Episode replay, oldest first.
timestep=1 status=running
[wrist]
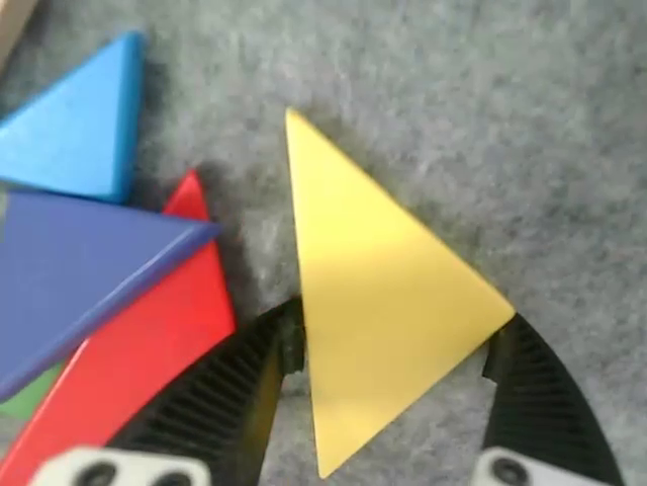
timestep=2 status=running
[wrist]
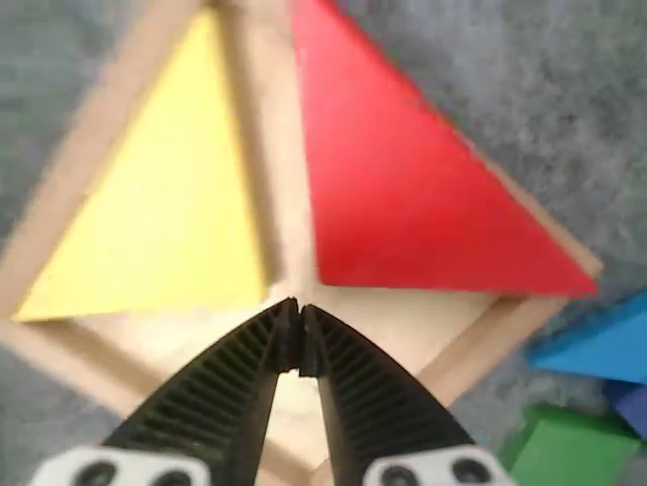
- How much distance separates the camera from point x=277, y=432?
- Roughly 14.3 cm
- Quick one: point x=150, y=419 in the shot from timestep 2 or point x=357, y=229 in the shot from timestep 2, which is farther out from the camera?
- Point x=357, y=229 in the shot from timestep 2
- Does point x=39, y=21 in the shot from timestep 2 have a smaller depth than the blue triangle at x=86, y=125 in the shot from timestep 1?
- No
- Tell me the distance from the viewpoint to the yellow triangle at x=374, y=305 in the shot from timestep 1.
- Roughly 10.5 cm
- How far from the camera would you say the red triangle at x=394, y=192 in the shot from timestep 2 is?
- Roughly 10.3 cm
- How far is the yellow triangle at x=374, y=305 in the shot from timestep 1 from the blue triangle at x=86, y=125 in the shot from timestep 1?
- Roughly 6.9 cm
